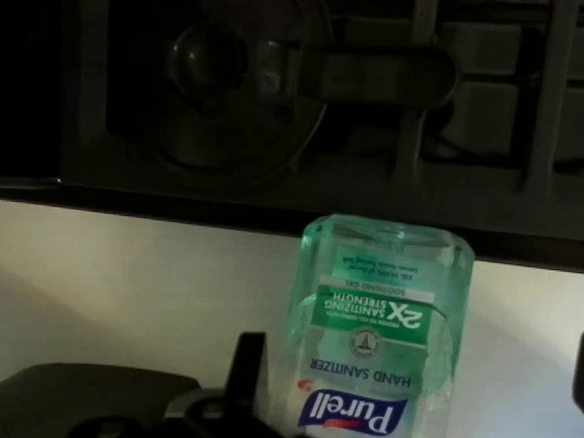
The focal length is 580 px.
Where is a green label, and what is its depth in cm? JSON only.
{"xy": [349, 309], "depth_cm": 22.8}
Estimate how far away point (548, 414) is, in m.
0.27
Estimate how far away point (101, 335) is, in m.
0.31
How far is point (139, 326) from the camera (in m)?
0.30
